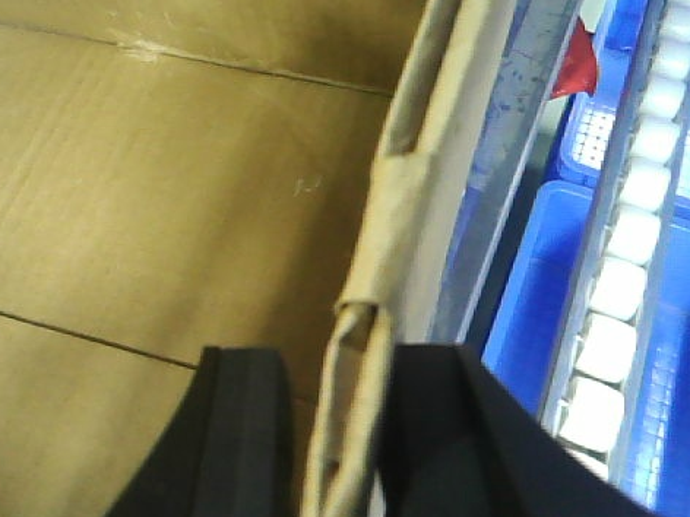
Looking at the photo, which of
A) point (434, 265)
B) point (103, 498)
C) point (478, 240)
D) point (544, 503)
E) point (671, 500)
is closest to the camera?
point (544, 503)

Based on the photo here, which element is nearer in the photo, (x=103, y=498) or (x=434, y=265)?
(x=434, y=265)

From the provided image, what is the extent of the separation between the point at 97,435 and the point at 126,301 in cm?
5.5

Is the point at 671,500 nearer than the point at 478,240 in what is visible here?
No

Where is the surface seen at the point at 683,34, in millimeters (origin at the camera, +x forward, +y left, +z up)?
(500, -234, 156)

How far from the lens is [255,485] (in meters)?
0.084

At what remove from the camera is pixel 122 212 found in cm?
32.4

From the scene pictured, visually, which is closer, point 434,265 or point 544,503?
point 544,503

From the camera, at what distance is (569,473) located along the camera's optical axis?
0.081m

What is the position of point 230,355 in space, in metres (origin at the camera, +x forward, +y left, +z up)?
(0.110, 0.017, -0.015)

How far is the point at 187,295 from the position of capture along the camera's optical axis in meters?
0.307

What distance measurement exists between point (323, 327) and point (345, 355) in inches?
8.01

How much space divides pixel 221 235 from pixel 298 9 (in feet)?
0.339

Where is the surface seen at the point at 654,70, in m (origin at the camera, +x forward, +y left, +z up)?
(0.484, -0.206, 0.126)

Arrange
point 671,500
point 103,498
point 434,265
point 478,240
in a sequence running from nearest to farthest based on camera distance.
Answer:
1. point 434,265
2. point 103,498
3. point 478,240
4. point 671,500

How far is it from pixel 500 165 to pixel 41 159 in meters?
0.237

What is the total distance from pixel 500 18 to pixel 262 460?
0.289ft

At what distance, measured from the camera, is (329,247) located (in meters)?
0.315

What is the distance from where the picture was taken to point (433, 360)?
10.9 centimetres

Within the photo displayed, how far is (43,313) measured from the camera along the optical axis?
1.015ft

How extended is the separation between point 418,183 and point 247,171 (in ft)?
0.779

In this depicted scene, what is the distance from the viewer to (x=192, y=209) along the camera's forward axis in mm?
324

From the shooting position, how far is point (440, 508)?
3.41 inches
